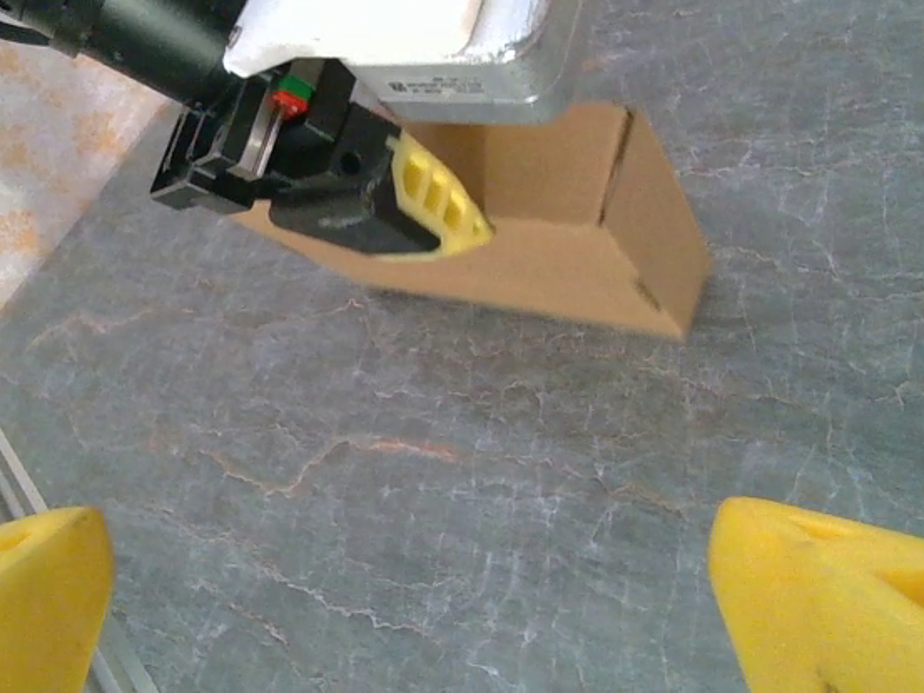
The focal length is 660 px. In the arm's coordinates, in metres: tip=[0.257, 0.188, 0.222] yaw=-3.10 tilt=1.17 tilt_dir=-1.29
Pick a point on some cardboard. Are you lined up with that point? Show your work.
Cardboard: at (595, 242)
Where the gripper would land if lowered vertically: (688, 683)
Gap right in the picture ≈ 0.022 m (as if seen from straight overhead; perspective puts the point's pixel left of the landing spot)
Gap up in the picture ≈ 0.107 m
Picture right, in the arm's axes = (cos(yaw), sin(yaw)) = (cos(-3.10), sin(-3.10)) = (-0.999, -0.042)
Picture up, in the arm's axes = (-sin(yaw), cos(yaw)) = (0.042, -0.999)
Move = gap right * picture right + gap up * picture up = 0.022 * (-0.999, -0.042) + 0.107 * (0.042, -0.999) = (-0.017, -0.108) m
Goal = tip + move = (0.257, 0.188) + (-0.017, -0.108) = (0.240, 0.080) m
Distance to move = sqrt((-0.017)^2 + (-0.108)^2) = 0.109 m
Lined up (within 0.02 m)? 0.109 >= 0.02, so no
